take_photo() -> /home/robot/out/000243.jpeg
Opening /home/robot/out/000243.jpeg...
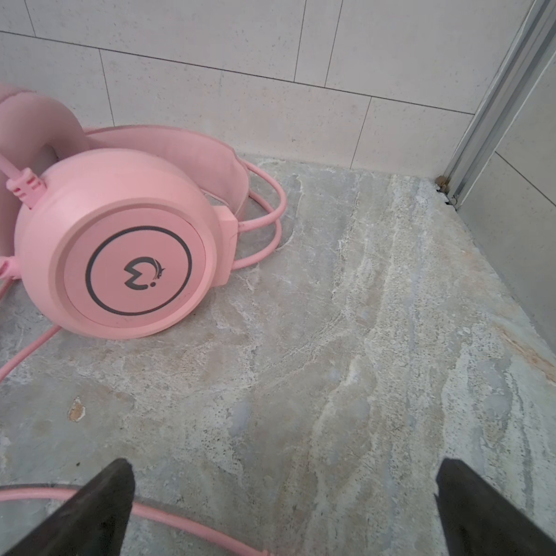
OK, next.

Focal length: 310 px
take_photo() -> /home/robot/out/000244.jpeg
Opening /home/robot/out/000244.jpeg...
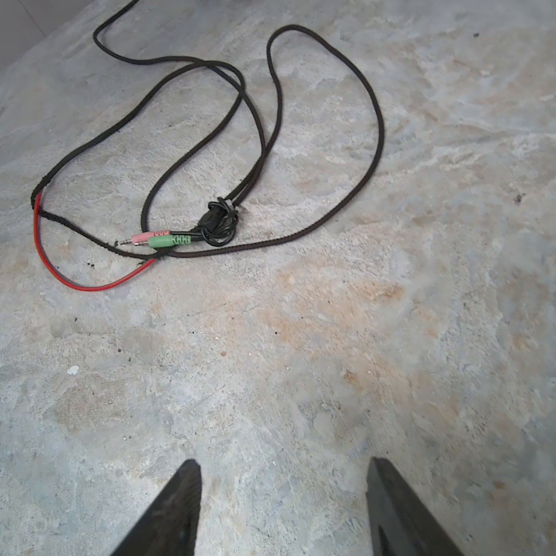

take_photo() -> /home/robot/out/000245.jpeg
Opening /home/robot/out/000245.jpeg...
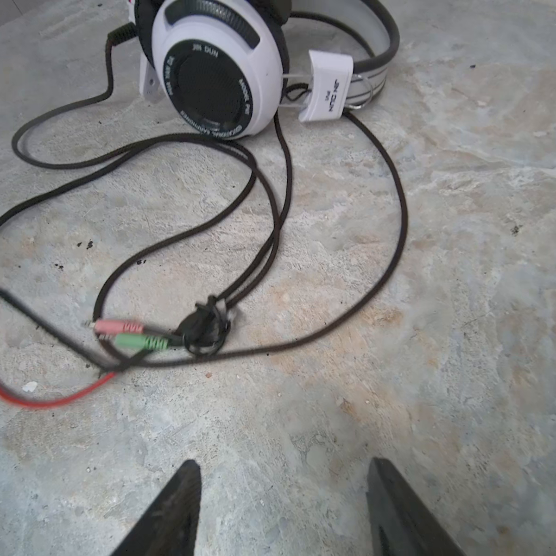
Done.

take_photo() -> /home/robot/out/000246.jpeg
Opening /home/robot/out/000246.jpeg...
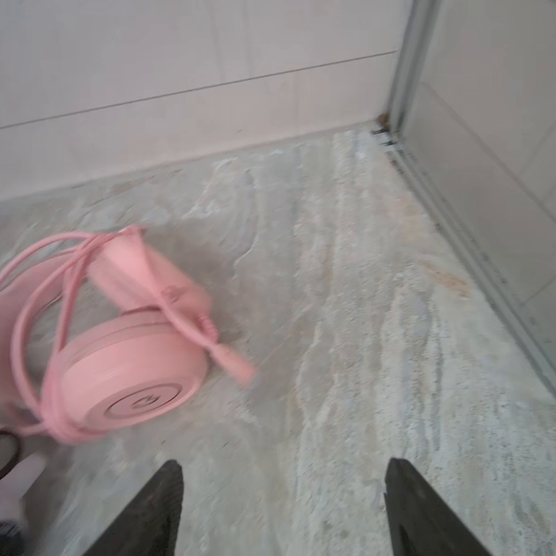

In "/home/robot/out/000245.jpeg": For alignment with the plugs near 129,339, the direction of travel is left.
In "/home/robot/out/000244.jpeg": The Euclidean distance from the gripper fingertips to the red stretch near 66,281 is 10.3 inches.
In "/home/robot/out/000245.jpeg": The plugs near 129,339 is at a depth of 8.1 inches.
